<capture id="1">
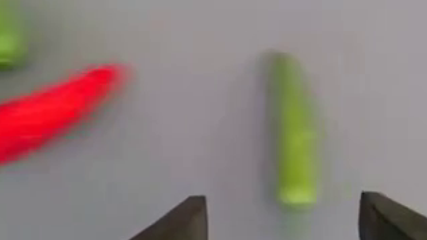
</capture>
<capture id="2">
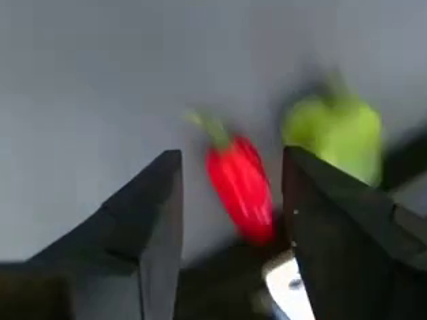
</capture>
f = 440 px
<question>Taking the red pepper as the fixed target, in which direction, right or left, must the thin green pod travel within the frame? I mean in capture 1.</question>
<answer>left</answer>
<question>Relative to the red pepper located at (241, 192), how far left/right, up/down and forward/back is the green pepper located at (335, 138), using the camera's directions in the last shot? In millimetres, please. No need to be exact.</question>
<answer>26 millimeters right, then 20 millimeters up, then 15 millimeters back</answer>
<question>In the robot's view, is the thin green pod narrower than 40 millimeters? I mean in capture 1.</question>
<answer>yep</answer>
